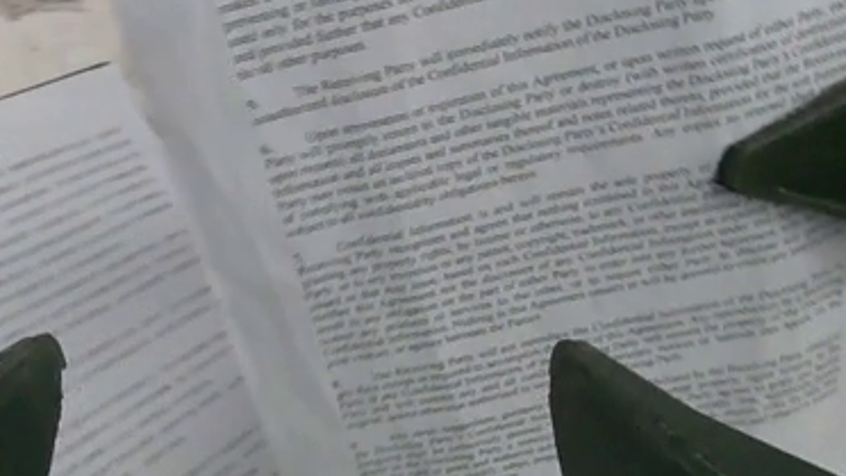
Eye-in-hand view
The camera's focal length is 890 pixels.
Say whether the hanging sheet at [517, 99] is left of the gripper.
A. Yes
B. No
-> B
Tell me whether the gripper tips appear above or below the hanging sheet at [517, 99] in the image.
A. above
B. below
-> B
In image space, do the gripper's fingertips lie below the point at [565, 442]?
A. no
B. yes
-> A
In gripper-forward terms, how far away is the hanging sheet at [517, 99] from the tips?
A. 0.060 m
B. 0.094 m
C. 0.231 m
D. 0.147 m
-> B
